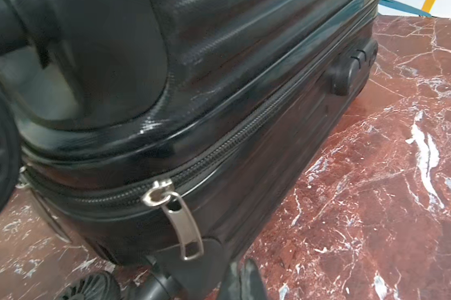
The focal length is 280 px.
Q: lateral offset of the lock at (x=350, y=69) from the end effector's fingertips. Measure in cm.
right by 10.2
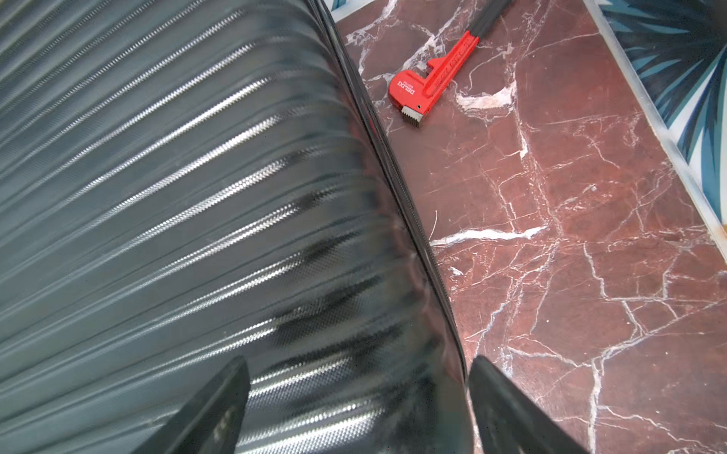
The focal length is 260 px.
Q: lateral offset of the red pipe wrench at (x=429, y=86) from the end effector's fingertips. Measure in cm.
right by 8.4
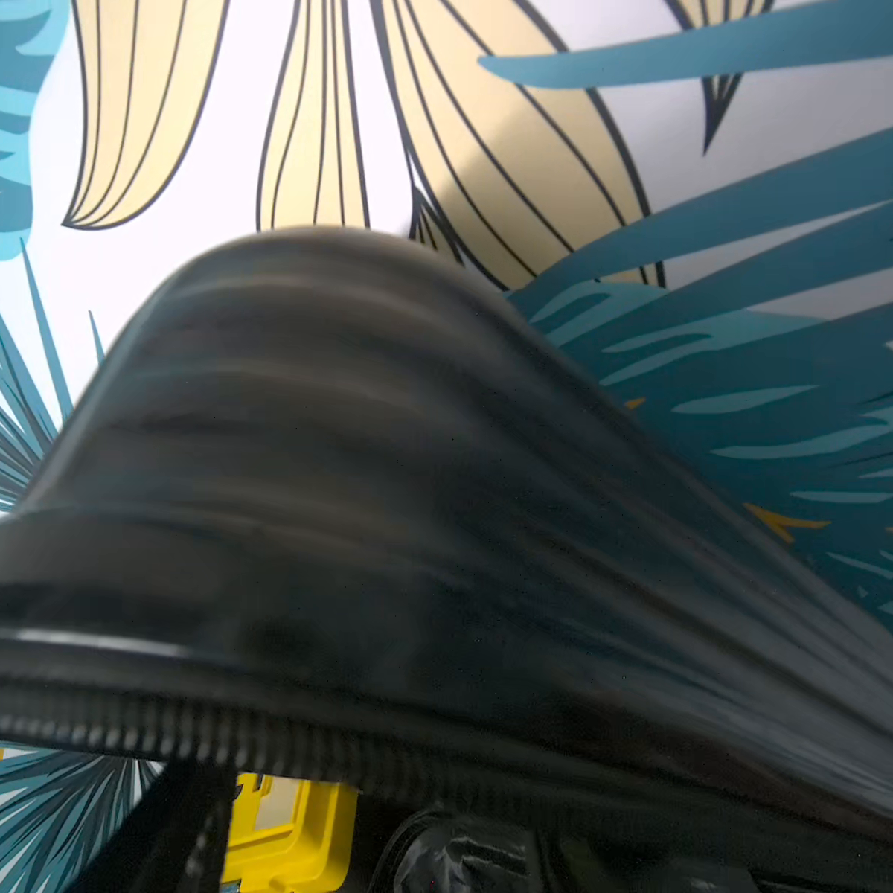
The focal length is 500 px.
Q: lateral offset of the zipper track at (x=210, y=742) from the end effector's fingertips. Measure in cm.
left by 1.9
